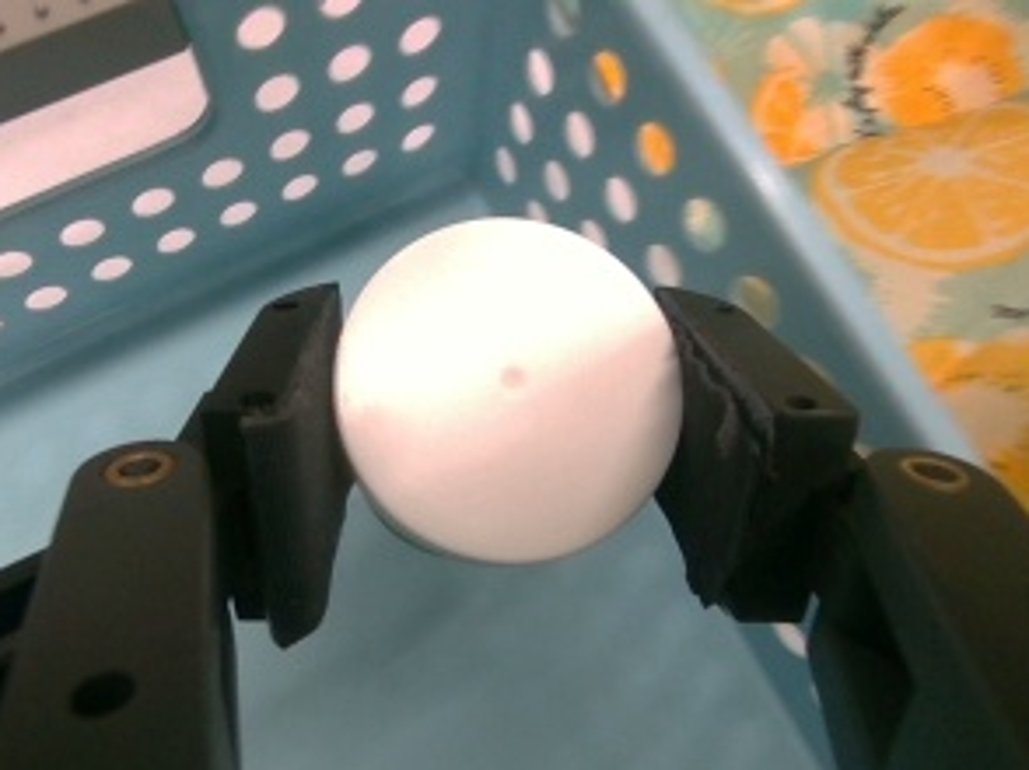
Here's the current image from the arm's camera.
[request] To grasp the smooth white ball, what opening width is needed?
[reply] Close to 1.4 in.
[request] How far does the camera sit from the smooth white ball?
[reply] Somewhere near 3.0 in.
